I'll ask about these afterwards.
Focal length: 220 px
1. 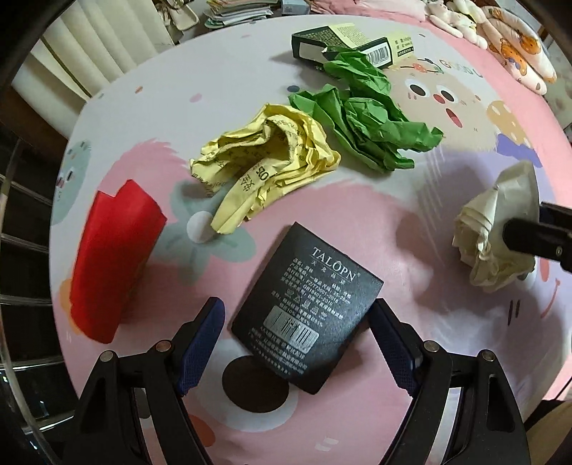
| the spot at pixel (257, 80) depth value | 6.3 inches |
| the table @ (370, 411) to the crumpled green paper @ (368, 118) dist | 7.0 inches |
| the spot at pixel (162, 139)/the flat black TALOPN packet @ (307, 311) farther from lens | The spot at pixel (162, 139) |
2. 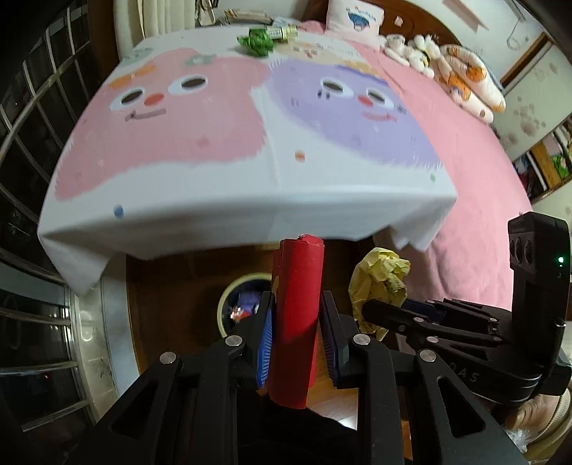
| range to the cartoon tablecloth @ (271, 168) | 9.5 inches |
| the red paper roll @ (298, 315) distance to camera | 3.7 inches |
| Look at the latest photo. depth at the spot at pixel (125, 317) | 24.1 inches |
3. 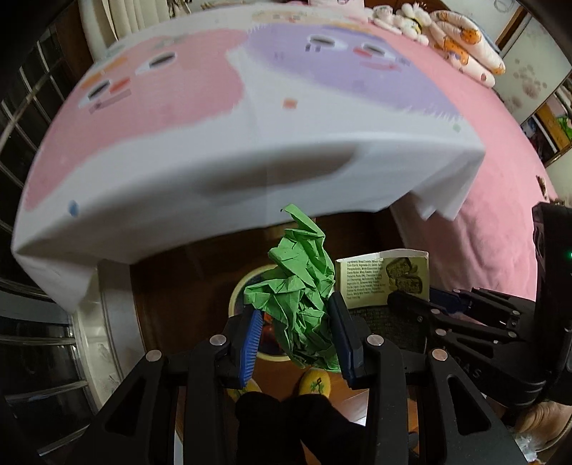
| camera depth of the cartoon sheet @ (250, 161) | 7.4 inches |
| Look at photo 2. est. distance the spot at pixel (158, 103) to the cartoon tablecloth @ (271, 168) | 8.9 inches |
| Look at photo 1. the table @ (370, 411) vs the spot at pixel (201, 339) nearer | The spot at pixel (201, 339) |
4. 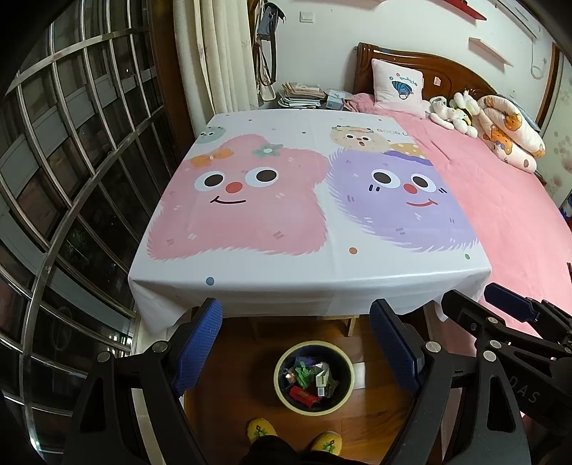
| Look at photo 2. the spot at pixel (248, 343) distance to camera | 2.9 inches |
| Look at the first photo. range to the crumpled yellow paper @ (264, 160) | 4.0 inches |
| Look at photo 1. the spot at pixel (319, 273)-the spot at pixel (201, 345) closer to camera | The spot at pixel (201, 345) |
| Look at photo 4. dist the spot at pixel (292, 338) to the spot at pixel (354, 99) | 61.1 inches |
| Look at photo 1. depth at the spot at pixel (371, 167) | 5.2 inches |
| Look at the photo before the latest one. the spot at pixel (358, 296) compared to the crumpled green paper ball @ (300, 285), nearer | The crumpled green paper ball @ (300, 285) |
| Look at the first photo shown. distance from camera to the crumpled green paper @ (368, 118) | 4.1 inches |
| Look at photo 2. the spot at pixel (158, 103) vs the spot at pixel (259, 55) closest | The spot at pixel (158, 103) |
